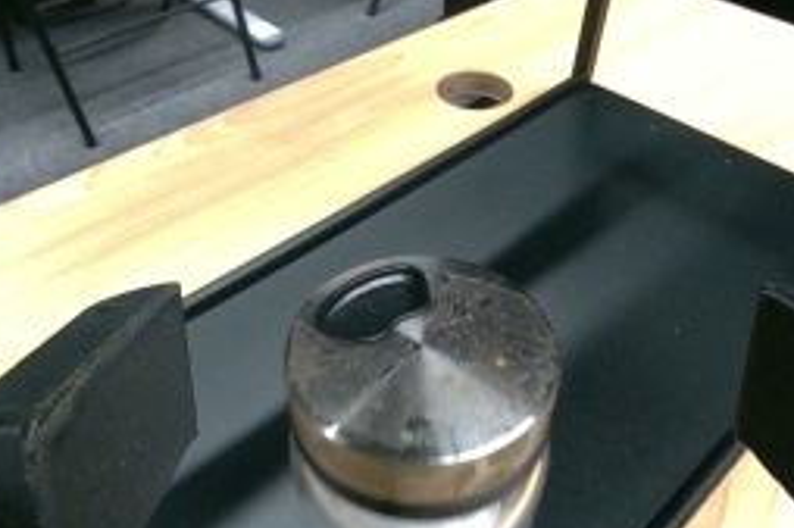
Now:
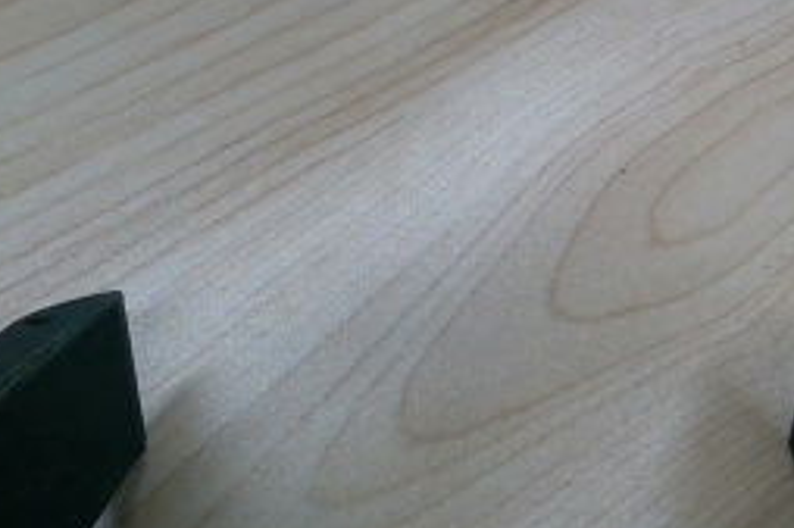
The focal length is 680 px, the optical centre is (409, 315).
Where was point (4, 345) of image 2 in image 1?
on the gripper
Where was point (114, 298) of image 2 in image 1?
on the gripper
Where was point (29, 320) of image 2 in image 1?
on the gripper
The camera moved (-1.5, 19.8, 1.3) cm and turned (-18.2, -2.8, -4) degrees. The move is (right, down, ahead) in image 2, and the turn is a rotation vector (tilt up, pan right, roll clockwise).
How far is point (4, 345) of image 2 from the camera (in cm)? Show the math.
Match in image 1: it moves with the camera, so can't triangulate
Estimated depth ≈ 7.5 cm
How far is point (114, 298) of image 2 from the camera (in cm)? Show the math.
Match in image 1: it moves with the camera, so can't triangulate
Estimated depth ≈ 8.7 cm
